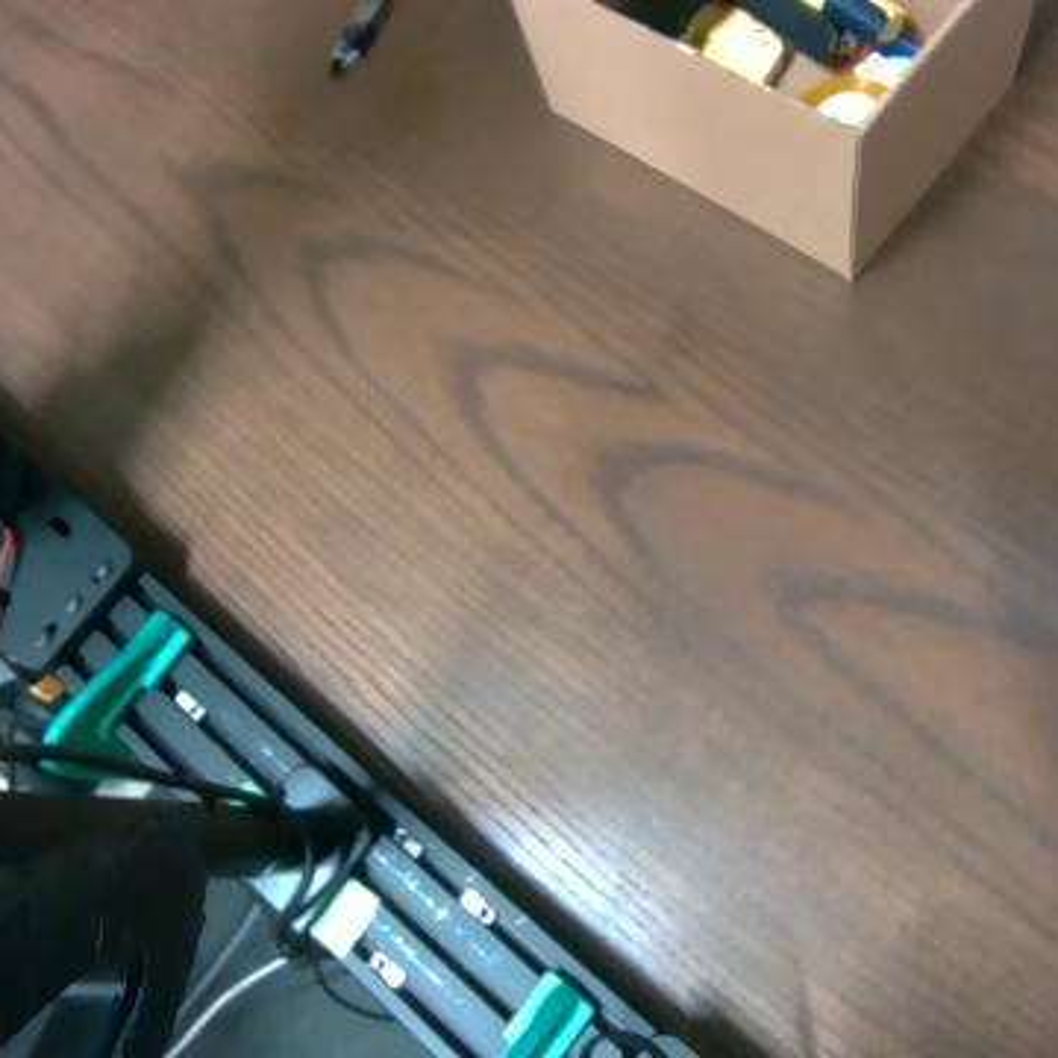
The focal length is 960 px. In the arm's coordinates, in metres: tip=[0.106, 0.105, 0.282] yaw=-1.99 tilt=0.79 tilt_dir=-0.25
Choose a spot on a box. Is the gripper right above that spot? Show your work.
Box: pixel (824, 180)
Where the gripper would land: (776, 873)
Error right in the image ~ 0.034 m
Error up in the image ~ 0.266 m
Image right, in the arm's axes = (cos(yaw), sin(yaw)) = (cos(-1.99), sin(-1.99)) = (-0.407, -0.913)
Image up, in the arm's axes = (-sin(yaw), cos(yaw)) = (0.913, -0.407)
Move = error right * image right + error up * image up = 0.034 * (-0.407, -0.913) + 0.266 * (0.913, -0.407) = (0.229, -0.139) m
Goal = tip + move = (0.106, 0.105) + (0.229, -0.139) = (0.335, -0.034) m
Length of the move = sqrt(0.229**2 + (-0.139)**2) = 0.268 m
Lined up (within 0.02 m)? 0.268 >= 0.02, so no
